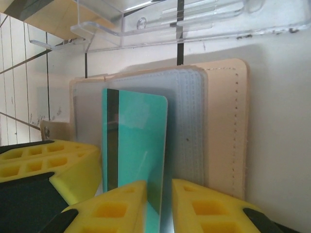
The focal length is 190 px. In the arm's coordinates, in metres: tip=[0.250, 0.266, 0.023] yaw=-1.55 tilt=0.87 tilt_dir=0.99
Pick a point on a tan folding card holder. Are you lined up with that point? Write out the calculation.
Tan folding card holder: at (224, 121)
Spot straight below the gripper: (159, 189)
Offset right in the image ≈ 0.029 m
Offset up in the image ≈ 0.032 m
Image right, in the arm's axes = (cos(yaw), sin(yaw)) = (cos(-1.55), sin(-1.55)) = (0.021, -1.000)
Image up, in the arm's axes = (-sin(yaw), cos(yaw)) = (1.000, 0.021)
Move = offset right * image right + offset up * image up = 0.029 * (0.021, -1.000) + 0.032 * (1.000, 0.021) = (0.033, -0.028) m
Target = tip + move = (0.250, 0.266) + (0.033, -0.028) = (0.283, 0.238) m
Distance to move = sqrt(0.033^2 + (-0.028)^2) = 0.043 m
Lined up (within 0.02 m)? 0.043 >= 0.02, so no
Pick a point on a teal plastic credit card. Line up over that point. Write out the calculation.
Teal plastic credit card: at (139, 141)
Spot straight below the gripper: (159, 189)
Offset right in the image ≈ -0.011 m
Offset up in the image ≈ 0.023 m
Image right, in the arm's axes = (cos(yaw), sin(yaw)) = (cos(-1.55), sin(-1.55)) = (0.021, -1.000)
Image up, in the arm's axes = (-sin(yaw), cos(yaw)) = (1.000, 0.021)
Move = offset right * image right + offset up * image up = -0.011 * (0.021, -1.000) + 0.023 * (1.000, 0.021) = (0.023, 0.011) m
Target = tip + move = (0.250, 0.266) + (0.023, 0.011) = (0.273, 0.277) m
Distance to move = sqrt(0.023^2 + 0.011^2) = 0.025 m
Lined up before moving (within 0.02 m)? 0.025 >= 0.02, so no
